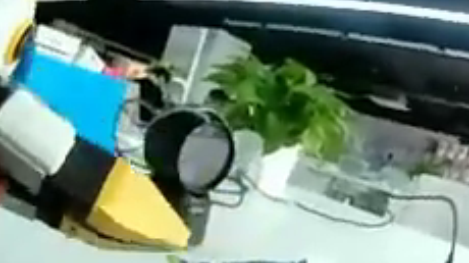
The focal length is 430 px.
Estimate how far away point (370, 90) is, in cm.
536.2
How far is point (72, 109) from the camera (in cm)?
70.7
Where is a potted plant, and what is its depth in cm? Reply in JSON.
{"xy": [280, 102], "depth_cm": 94.7}
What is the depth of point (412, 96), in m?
5.19
